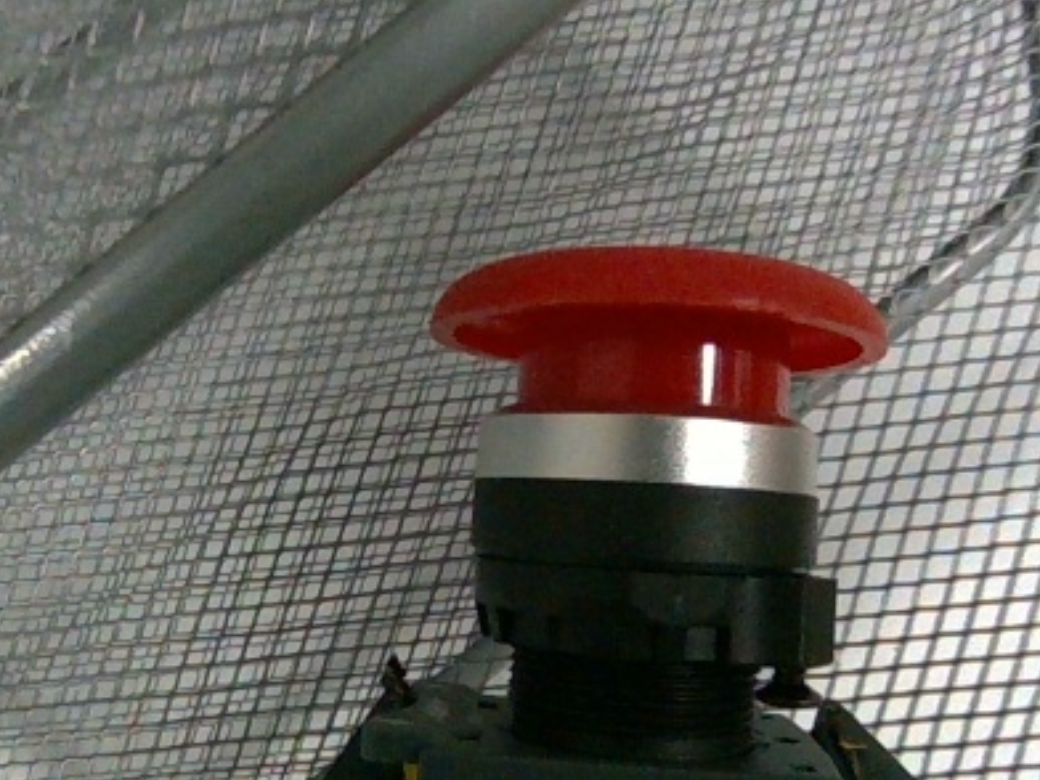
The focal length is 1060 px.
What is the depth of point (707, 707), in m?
0.079
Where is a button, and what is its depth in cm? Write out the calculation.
Location: (661, 327)
Endpoints: (434, 318), (884, 344)
Size in the image = sqrt((884 - 434)**2 + (344 - 318)**2) = 451 px
Physical size ~ 3.5 cm
Distance = focal length * physical size / size in the image = 1060 * 3.5 / 451 = 8.2 cm
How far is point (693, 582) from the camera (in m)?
0.077
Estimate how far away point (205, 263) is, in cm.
9.4
